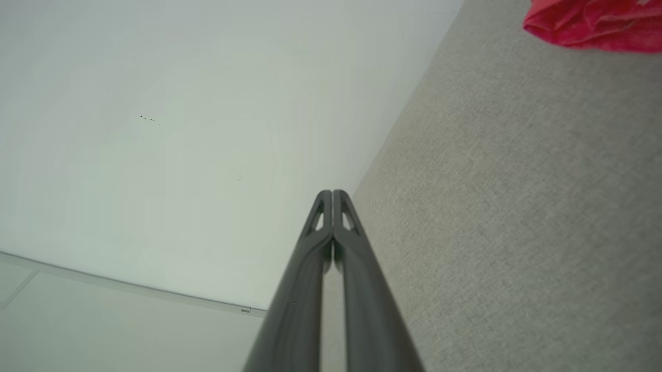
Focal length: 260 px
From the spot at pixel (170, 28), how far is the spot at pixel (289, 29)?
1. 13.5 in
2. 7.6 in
2
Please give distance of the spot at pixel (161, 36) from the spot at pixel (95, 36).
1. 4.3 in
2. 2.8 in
1
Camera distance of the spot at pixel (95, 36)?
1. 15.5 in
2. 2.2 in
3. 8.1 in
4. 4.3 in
1
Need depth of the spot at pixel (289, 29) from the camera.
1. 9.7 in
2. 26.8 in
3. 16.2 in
3
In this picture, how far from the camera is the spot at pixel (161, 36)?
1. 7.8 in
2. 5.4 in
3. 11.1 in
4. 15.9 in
4
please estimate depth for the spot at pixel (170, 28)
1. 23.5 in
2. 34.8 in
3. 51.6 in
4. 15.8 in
4
